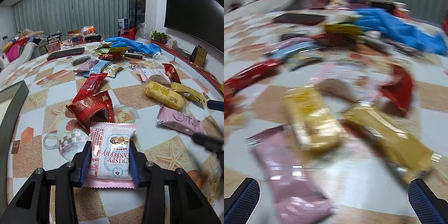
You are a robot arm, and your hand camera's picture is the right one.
1. In terms of depth, which comes first from the camera: the long pale-pink plastic packet at pixel (290, 179) or the yellow plastic packet at pixel (312, 120)?
The long pale-pink plastic packet
2. Teleop here, how wide is the yellow plastic packet at pixel (312, 120) so I can set the jaws?
4 cm
3. How far off is the long pale-pink plastic packet at pixel (290, 179) from the yellow plastic packet at pixel (312, 120)?
6 cm
4. At what distance from the camera does the gold foil packet at pixel (390, 141) appear?
15 cm
